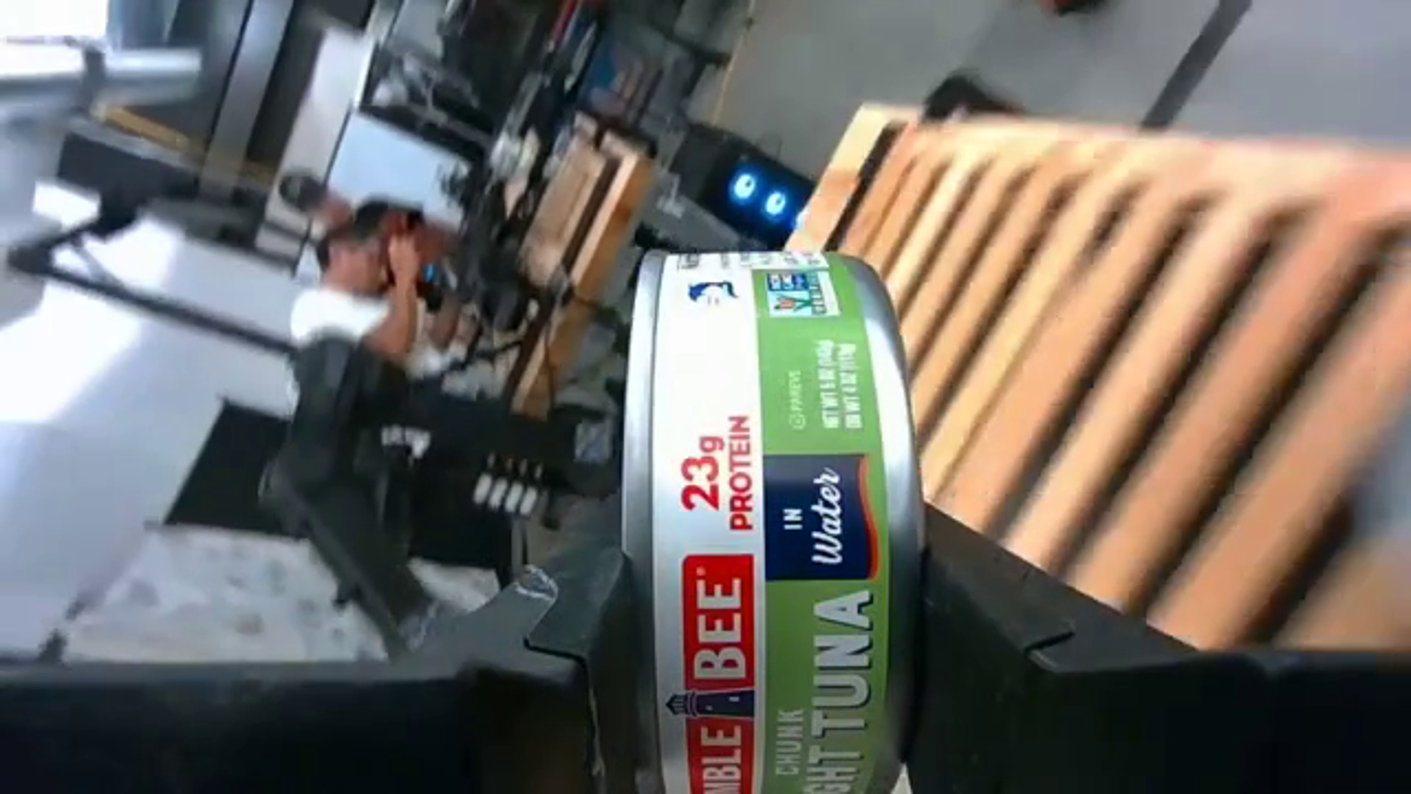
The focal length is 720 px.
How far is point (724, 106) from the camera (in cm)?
366.8
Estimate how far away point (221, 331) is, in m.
1.677
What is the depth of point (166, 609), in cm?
339.1
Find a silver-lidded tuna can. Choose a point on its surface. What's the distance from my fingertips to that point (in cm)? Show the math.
Where the fingertips would meet: at (769, 519), depth ≈ 10.9 cm
Silver-lidded tuna can: at (772, 477), depth ≈ 8.1 cm
Ahead = object depth - fingertip depth = 8.1 - 10.9 = -2.8 cm
Right of the fingertips ≈ -0.2 cm
Down from the fingertips ≈ -1.0 cm
Straight-line distance = sqrt(ahead^2 + right^2 + down^2) = sqrt((-2.8)^2 + (-0.2)^2 + (-1.0)^2) = 3.0 cm
